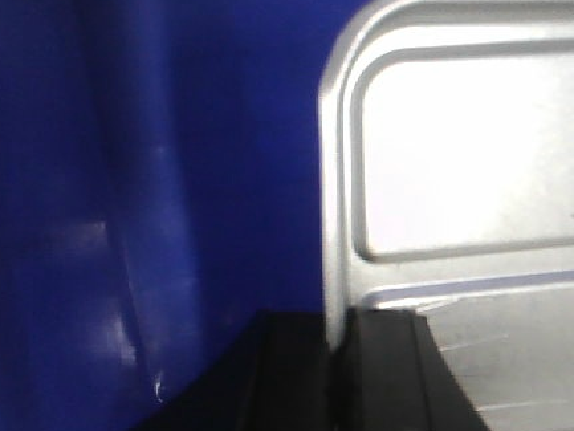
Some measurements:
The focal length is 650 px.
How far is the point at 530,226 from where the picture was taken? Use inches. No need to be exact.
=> 5 inches.
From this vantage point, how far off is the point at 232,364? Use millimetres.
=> 94 millimetres.
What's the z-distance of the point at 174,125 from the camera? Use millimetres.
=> 275 millimetres.
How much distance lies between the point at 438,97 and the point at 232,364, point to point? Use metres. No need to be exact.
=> 0.06 metres.
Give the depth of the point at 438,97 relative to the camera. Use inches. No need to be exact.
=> 5 inches.
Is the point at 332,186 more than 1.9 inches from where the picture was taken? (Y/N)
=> Y.
